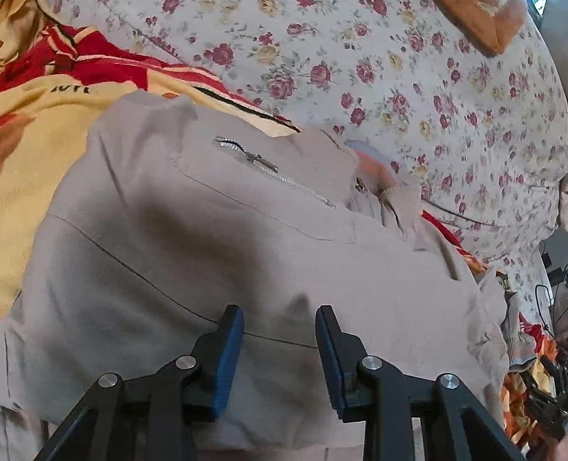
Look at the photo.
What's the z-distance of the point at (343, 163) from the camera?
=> That's 244 millimeters.
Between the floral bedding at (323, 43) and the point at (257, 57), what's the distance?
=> It comes to 78 millimeters.
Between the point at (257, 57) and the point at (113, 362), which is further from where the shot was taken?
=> The point at (257, 57) is the farther one.
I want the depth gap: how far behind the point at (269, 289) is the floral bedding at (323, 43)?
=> Estimated 117 millimeters.
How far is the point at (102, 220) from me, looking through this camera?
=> Somewhere near 99 millimeters.
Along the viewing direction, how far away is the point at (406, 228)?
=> Somewhere near 263 millimeters.
